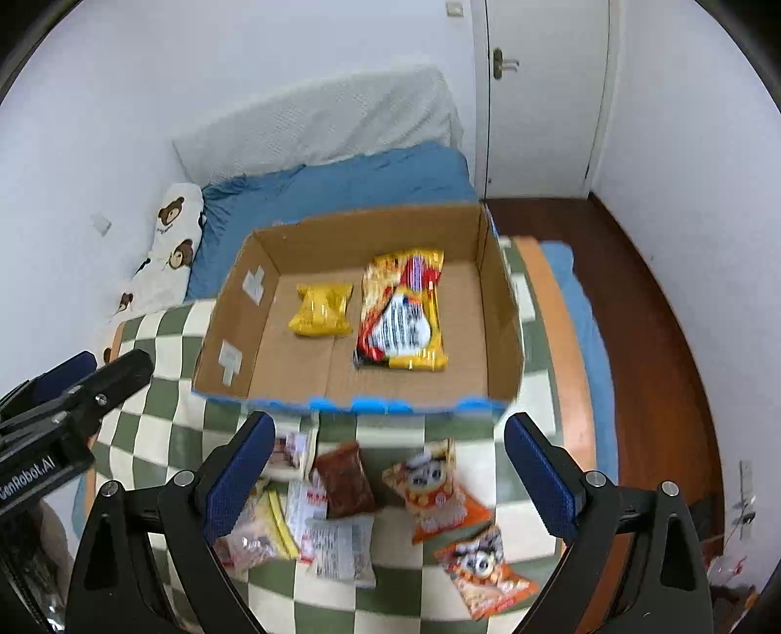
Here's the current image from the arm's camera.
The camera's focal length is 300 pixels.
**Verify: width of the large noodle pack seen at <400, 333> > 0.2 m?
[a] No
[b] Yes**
a

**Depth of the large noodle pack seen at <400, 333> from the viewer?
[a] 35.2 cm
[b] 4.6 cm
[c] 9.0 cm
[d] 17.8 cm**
a

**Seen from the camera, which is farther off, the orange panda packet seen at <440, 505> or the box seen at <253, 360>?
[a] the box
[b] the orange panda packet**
a

